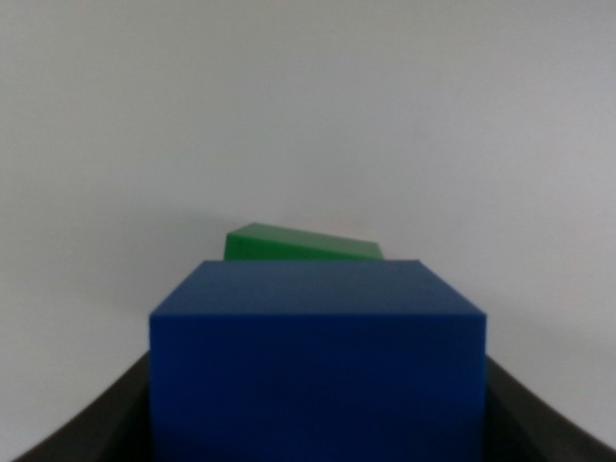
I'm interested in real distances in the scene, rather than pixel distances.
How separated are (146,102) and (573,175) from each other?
7.59 inches

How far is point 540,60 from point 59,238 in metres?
0.231

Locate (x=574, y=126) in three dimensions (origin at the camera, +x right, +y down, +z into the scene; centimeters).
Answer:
(11.5, -4.5, 25.8)

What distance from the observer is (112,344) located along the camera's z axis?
27.2 centimetres

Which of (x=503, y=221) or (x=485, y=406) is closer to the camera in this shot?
(x=485, y=406)

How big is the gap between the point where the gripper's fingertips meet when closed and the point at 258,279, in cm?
2.6

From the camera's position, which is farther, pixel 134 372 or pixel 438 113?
pixel 438 113

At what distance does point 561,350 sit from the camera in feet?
0.861

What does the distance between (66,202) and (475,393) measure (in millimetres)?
228

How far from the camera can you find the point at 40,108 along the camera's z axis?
266 mm

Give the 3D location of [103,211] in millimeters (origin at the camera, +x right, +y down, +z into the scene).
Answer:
(-96, -9, 269)

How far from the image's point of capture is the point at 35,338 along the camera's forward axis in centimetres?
27.3

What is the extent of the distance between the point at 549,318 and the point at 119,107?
21.6 cm

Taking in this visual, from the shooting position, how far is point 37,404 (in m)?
0.274

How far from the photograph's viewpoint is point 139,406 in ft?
0.297

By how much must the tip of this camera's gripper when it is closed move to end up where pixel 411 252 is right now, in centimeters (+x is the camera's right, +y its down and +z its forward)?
(4.4, -2.3, 14.5)

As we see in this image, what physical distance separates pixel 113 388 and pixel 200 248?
6.85 inches

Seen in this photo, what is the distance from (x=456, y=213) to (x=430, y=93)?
5.5cm

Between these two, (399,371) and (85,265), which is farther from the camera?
(85,265)

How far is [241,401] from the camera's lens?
0.092 m

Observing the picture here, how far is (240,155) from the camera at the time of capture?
0.265m

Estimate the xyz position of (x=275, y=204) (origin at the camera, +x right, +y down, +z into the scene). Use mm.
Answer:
(-15, -12, 266)

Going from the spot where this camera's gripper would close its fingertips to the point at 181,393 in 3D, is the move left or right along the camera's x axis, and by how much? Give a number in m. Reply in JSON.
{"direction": "left", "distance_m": 0.023}

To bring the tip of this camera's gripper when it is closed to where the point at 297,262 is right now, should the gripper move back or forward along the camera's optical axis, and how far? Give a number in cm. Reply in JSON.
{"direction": "forward", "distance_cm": 2.0}

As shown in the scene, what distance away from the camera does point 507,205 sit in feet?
0.857
